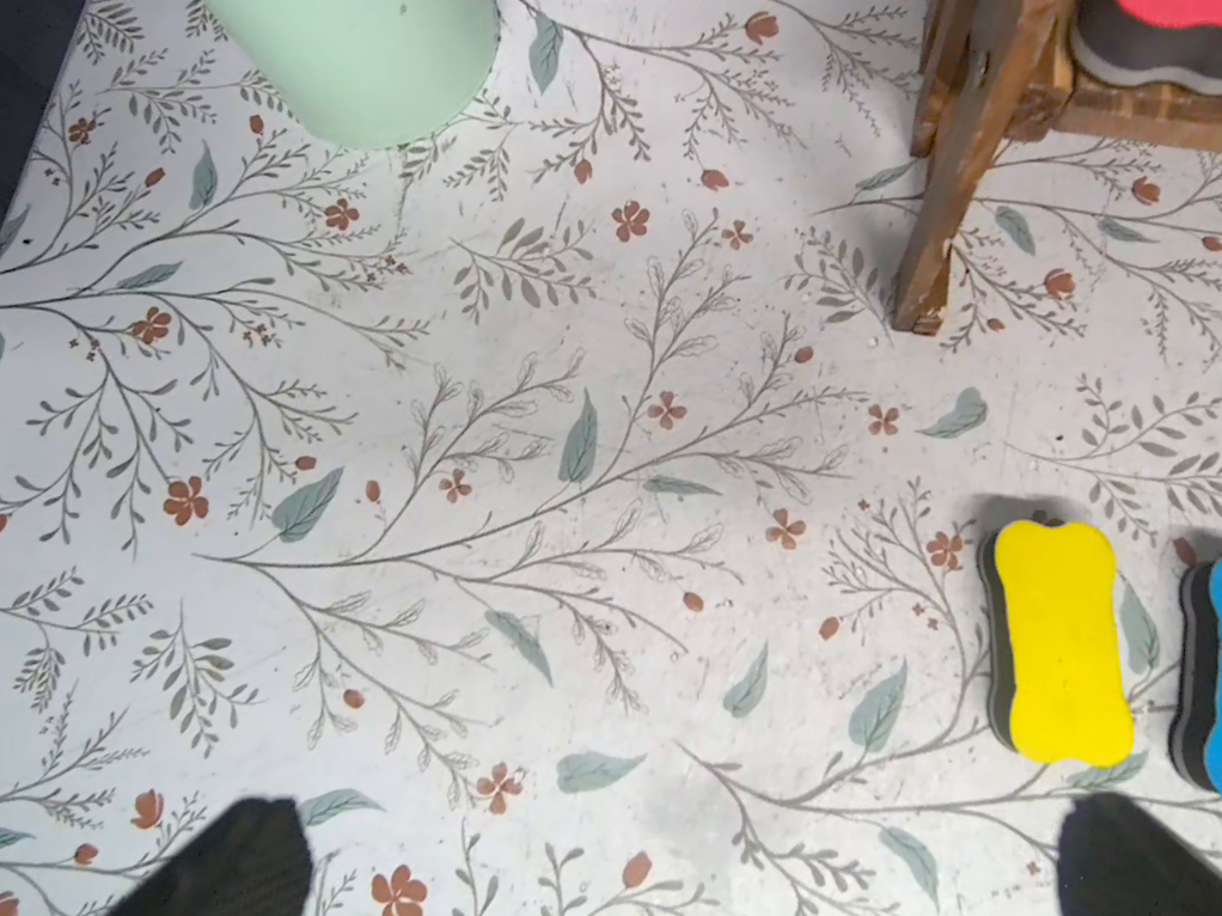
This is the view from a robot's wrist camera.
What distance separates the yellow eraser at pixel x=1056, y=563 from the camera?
approximately 26.8 cm
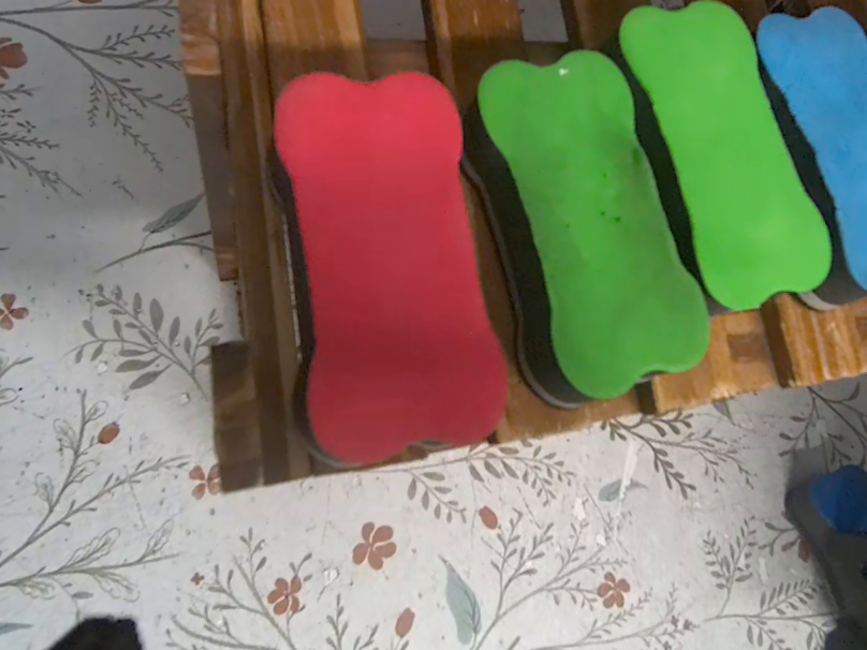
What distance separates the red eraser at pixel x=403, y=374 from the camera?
approximately 12.8 cm
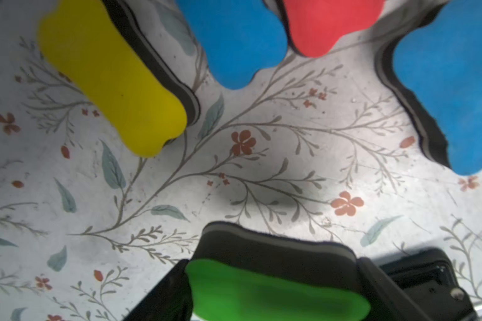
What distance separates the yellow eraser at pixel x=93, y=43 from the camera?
approximately 9.2 cm
